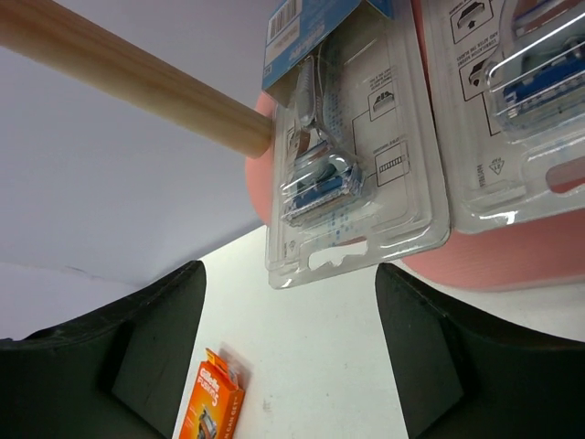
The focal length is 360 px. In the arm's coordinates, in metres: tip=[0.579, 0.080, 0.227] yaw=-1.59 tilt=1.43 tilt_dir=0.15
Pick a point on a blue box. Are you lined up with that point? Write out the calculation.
Blue box: pixel (302, 23)
Where the gripper would land if it went straight down: (325, 275)
Offset right in the picture ≈ 0.012 m, after correcting for the viewing angle (in raw pixels, the point is left of the landing spot)
Offset up in the picture ≈ 0.144 m
Picture right, in the arm's axes = (cos(yaw), sin(yaw)) = (cos(-1.59), sin(-1.59)) = (-0.019, -1.000)
Picture up, in the arm's axes = (-sin(yaw), cos(yaw)) = (1.000, -0.019)
Move = offset right × picture right + offset up × picture up = 0.012 × (-0.019, -1.000) + 0.144 × (1.000, -0.019) = (0.144, -0.015) m
New position = tip + move = (0.579, 0.080) + (0.144, -0.015) = (0.723, 0.065) m
Length of the move = √(0.144² + (-0.015)²) = 0.145 m
Lined up (within 0.02 m)? 0.145 ≥ 0.02, so no
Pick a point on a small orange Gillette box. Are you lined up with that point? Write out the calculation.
Small orange Gillette box: pixel (218, 393)
Where the gripper would land if it went straight down: (325, 275)
Offset right in the picture ≈ -0.378 m
Offset up in the picture ≈ -0.038 m
Picture right, in the arm's axes = (cos(yaw), sin(yaw)) = (cos(-1.59), sin(-1.59)) = (-0.019, -1.000)
Picture up, in the arm's axes = (-sin(yaw), cos(yaw)) = (1.000, -0.019)
Move = offset right × picture right + offset up × picture up = -0.378 × (-0.019, -1.000) + (-0.038) × (1.000, -0.019) = (-0.031, 0.379) m
New position = tip + move = (0.579, 0.080) + (-0.031, 0.379) = (0.548, 0.459) m
Length of the move = √((-0.031)² + 0.379²) = 0.380 m
Lined up (within 0.02 m)? 0.380 ≥ 0.02, so no
